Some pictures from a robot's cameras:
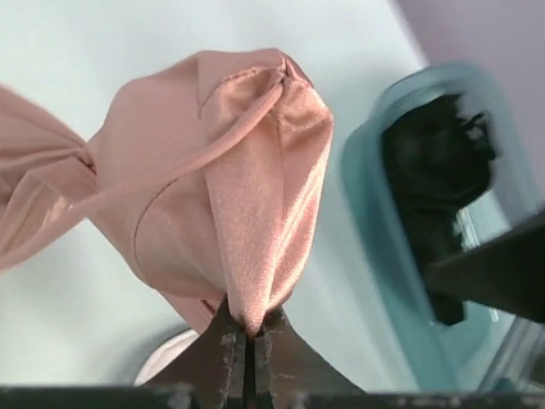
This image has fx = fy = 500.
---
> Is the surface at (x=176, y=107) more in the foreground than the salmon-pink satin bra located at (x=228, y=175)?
No
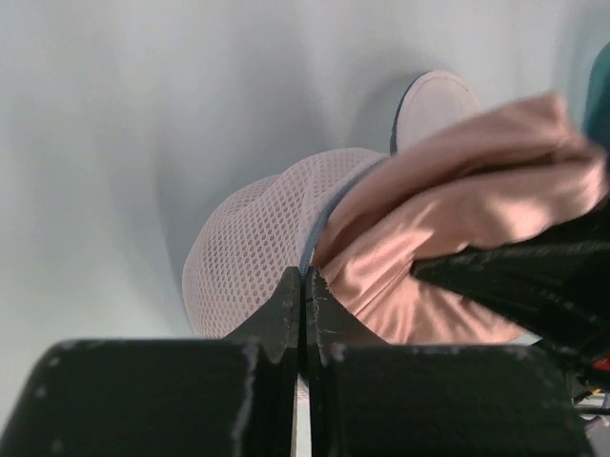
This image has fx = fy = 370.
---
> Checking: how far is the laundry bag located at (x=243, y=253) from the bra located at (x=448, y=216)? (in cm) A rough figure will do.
9cm
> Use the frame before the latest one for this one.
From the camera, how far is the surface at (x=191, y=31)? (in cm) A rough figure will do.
43cm
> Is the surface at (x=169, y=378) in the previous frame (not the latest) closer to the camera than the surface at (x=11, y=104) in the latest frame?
Yes
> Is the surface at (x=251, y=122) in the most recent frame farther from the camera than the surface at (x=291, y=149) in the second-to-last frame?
Yes
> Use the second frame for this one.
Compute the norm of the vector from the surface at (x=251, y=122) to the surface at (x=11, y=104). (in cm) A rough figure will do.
14cm
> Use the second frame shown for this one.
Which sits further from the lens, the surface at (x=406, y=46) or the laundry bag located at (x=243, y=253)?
The surface at (x=406, y=46)
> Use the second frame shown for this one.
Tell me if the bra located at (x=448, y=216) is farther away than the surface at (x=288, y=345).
Yes
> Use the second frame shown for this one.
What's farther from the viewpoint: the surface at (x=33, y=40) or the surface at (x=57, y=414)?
The surface at (x=33, y=40)
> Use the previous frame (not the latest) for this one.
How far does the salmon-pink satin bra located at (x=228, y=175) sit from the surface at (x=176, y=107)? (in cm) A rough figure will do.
3cm
